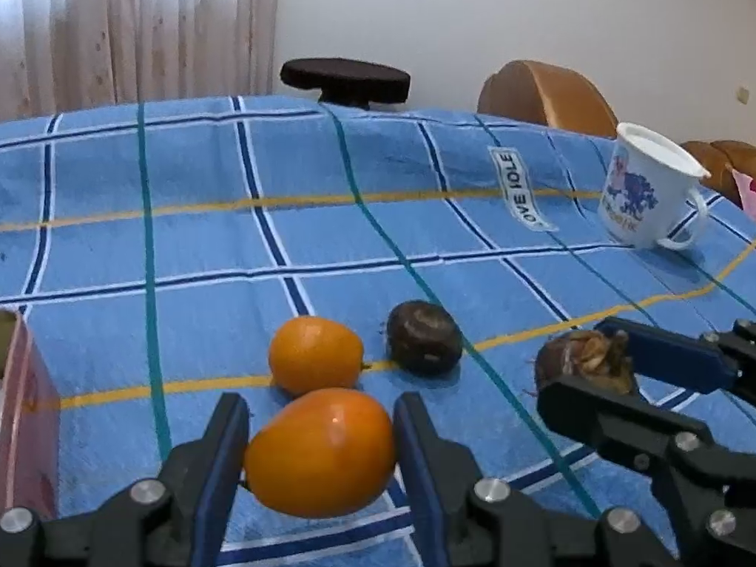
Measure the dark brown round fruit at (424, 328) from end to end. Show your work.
Actual size ≈ 3.7 cm
Edge pixels: (424, 301), (424, 378)
Size in the image = 378 - 301 = 77 px
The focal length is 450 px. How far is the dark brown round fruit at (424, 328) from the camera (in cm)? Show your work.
Distance from the camera = focal length · actual size / size in the image = 450 · 3.7 / 77 = 21.6 cm
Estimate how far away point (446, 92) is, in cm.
225.6
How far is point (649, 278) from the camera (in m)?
0.306
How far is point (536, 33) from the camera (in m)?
1.946
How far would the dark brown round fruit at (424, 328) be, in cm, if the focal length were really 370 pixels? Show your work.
Distance from the camera = focal length · actual size / size in the image = 370 · 3.7 / 77 = 17.8 cm
